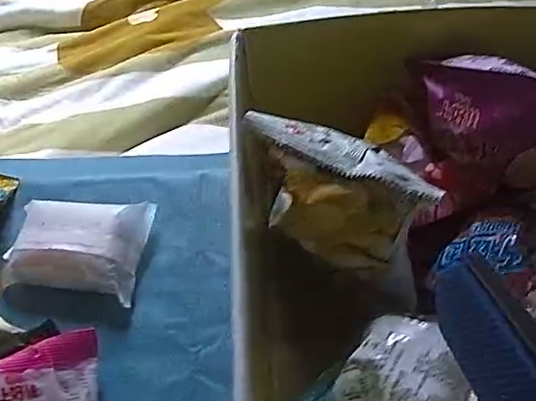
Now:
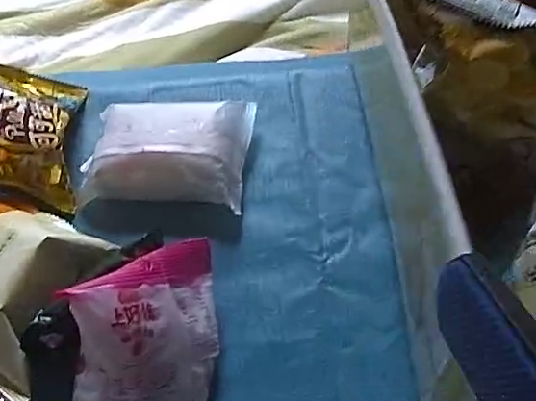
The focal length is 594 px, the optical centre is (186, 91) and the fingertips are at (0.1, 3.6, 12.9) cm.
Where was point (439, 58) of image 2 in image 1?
[288, 195]
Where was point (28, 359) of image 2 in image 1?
out of view
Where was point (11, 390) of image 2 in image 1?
out of view
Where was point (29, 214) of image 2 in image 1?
out of view
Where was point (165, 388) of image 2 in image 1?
out of view
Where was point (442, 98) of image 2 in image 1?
[286, 233]
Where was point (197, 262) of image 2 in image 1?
[82, 349]
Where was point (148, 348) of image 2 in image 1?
out of view
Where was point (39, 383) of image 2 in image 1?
out of view
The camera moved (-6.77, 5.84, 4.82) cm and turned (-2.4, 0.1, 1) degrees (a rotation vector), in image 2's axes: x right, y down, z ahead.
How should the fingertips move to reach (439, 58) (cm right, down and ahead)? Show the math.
Same point in image 1: (288, 195)
Lens distortion: too large to triangulate
Depth by eye ≈ 26.4 cm
Right of the camera ≈ 12.0 cm
Down from the camera ≈ -1.6 cm
Offset = (right, down, depth) − fingertips = (12.0, -1.6, 26.4) − (0.1, 3.6, 12.9) = (11.9, -5.2, 13.5) cm
Is that point where the fingertips would close? no
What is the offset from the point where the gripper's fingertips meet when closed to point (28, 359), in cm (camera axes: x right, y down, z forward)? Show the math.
Same point in image 1: out of view, so can't triangulate
Depth by eye ≈ 28.9 cm
Right of the camera ≈ -8.5 cm
Down from the camera ≈ 14.5 cm
Offset = (right, down, depth) − fingertips = (-8.5, 14.5, 28.9) − (0.1, 3.6, 12.9) = (-8.6, 10.9, 16.0) cm
Is that point where the fingertips would close? no
